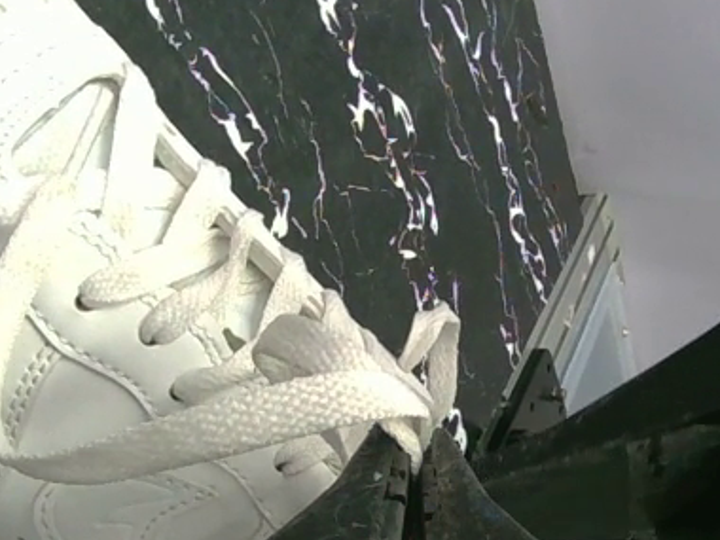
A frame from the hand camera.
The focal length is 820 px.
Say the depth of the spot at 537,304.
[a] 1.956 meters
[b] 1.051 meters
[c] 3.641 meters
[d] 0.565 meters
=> d
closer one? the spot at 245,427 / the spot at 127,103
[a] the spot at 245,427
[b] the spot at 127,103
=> a
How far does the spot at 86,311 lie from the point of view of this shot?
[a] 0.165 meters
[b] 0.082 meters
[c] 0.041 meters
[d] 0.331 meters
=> a
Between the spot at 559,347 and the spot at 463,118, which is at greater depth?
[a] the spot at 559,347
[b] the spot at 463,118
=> a
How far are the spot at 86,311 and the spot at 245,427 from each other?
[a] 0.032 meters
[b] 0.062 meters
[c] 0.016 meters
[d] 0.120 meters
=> b
